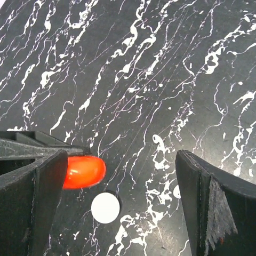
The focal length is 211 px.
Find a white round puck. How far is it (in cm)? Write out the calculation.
Position in the image: (105, 207)
Endpoints: (94, 219), (117, 196)
Span in pixels = √((117 - 94)² + (219 - 196)²) = 33 px
Actual span ≈ 5.3 cm
Depth = focal length × actual span / span in pixels = 211 × 5.3 / 33 = 33.9 cm
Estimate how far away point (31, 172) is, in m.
0.096
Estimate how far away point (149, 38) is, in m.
0.420
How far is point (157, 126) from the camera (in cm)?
37.7
